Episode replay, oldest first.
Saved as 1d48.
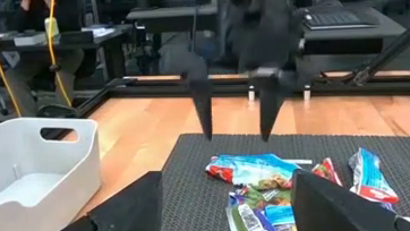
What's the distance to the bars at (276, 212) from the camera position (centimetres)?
~35.7cm.
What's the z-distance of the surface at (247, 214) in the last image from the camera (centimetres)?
~30.2cm.
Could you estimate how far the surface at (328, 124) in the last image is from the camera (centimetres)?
~61.0cm.
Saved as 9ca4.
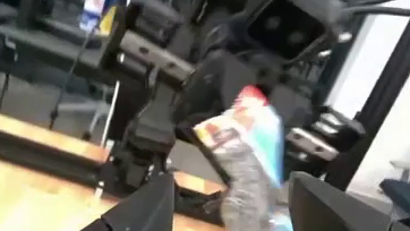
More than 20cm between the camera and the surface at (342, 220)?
No.
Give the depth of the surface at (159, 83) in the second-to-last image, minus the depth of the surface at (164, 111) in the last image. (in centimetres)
21.4cm.
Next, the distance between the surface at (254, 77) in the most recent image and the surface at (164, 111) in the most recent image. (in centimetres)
~41.4cm.
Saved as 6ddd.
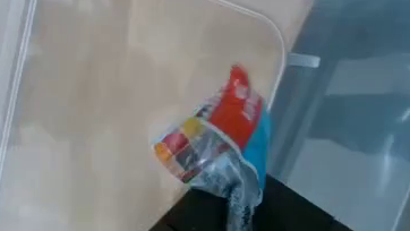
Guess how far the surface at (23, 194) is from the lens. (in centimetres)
~15.7cm.
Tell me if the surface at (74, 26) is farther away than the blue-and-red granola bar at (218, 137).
Yes.
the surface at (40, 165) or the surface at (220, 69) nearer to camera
The surface at (40, 165).
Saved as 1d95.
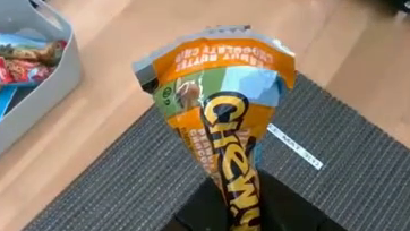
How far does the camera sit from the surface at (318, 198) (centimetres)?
~40.9cm.
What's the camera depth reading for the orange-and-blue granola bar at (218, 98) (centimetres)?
~9.0cm.
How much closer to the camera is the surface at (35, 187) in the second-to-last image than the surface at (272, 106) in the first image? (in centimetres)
28.6cm.
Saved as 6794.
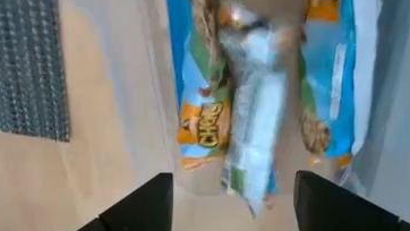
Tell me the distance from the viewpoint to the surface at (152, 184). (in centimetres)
~9.3cm.
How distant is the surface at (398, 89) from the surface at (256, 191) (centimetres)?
~10.2cm.
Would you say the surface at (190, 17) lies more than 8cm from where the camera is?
Yes.
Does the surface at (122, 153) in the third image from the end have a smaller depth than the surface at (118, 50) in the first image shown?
Yes.
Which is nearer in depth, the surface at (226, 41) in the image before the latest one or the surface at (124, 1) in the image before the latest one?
The surface at (226, 41) in the image before the latest one.
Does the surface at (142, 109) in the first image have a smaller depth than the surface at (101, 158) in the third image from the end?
No.
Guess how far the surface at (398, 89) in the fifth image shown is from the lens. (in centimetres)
~21.8cm.
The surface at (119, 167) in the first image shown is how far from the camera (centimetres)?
~50.9cm.
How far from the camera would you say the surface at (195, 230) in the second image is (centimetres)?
~67.3cm.
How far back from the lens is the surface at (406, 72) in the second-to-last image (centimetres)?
~49.2cm.
